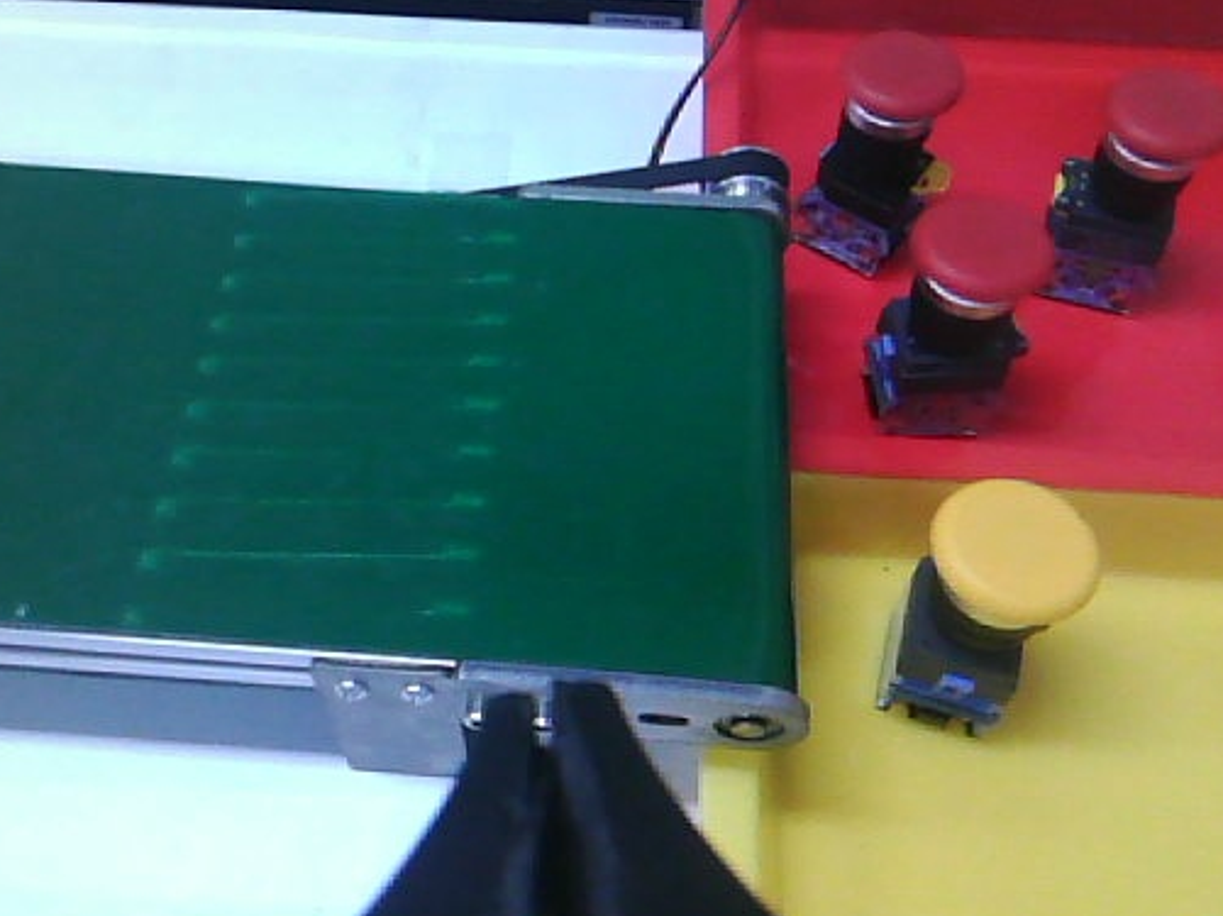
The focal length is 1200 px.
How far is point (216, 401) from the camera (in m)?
0.316
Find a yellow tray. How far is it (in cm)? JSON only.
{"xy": [1087, 887], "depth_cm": 31.3}
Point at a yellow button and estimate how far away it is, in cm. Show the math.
Pixel: (1016, 555)
Endpoints: (933, 553), (1097, 553)
Size in the image = 1097 - 933 = 164 px
Actual size ≈ 3.7 cm
Depth = focal length * actual size / size in the image = 1200 * 3.7 / 164 = 27.1 cm
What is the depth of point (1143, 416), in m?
0.395
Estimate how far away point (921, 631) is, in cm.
31.3
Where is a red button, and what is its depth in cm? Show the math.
Pixel: (901, 74)
Endpoints: (845, 75), (963, 75)
Size in the image = 963 - 845 = 118 px
Actual size ≈ 3.6 cm
Depth = focal length * actual size / size in the image = 1200 * 3.6 / 118 = 36.6 cm
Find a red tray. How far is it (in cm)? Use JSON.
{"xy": [1194, 396], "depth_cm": 40.0}
